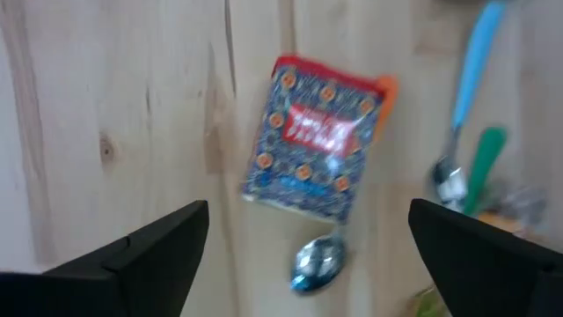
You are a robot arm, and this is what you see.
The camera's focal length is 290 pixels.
Prompt: To get my fingers lined up with the green-handled spoon, which way and how far do I move sideways?
Response: Approximately 0.152 m right.

Prompt: What distance along the pointing axis separates the jaws from the green-handled spoon?
Response: The green-handled spoon: 0.117 m.

